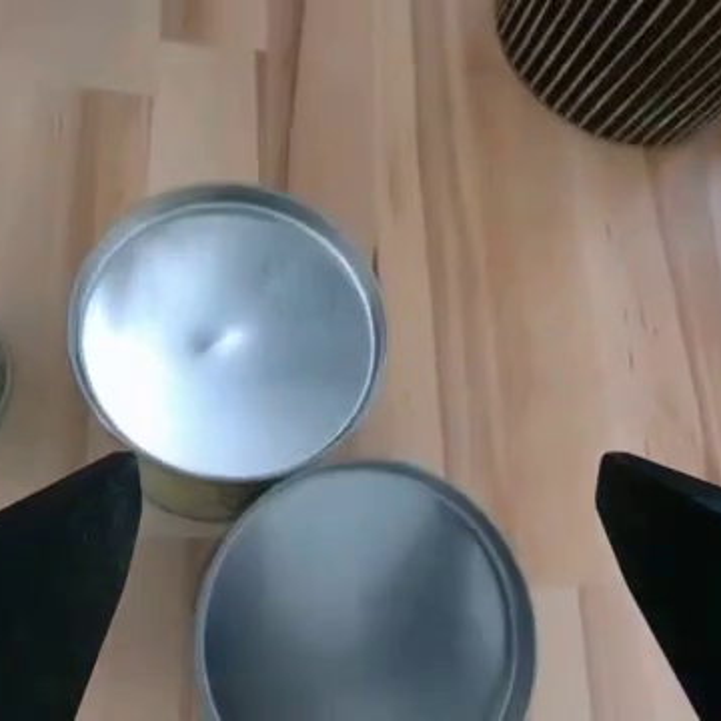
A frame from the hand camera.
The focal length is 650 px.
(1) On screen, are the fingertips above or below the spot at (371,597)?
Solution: Above.
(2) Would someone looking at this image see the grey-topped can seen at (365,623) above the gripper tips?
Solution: No.
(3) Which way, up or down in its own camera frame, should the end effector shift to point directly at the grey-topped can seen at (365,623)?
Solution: Down.
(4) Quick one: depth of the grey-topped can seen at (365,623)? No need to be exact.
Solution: Around 13 centimetres.
